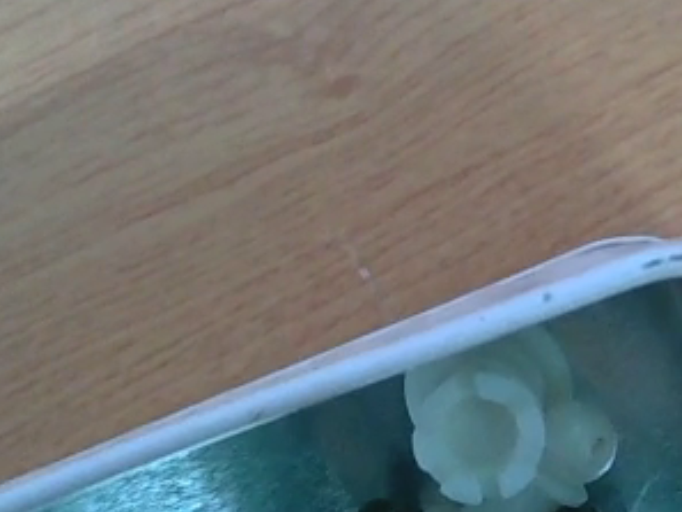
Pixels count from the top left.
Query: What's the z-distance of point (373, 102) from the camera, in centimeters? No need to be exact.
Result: It's roughly 11 centimeters from the lens.
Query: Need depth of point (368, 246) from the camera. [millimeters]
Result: The camera is 108 millimeters from point (368, 246).
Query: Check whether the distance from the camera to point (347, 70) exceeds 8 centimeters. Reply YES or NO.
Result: YES
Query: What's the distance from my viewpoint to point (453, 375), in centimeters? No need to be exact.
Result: 9 centimeters.
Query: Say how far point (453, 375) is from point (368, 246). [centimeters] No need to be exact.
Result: Somewhere around 2 centimeters.
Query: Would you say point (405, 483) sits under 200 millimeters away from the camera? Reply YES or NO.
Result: YES
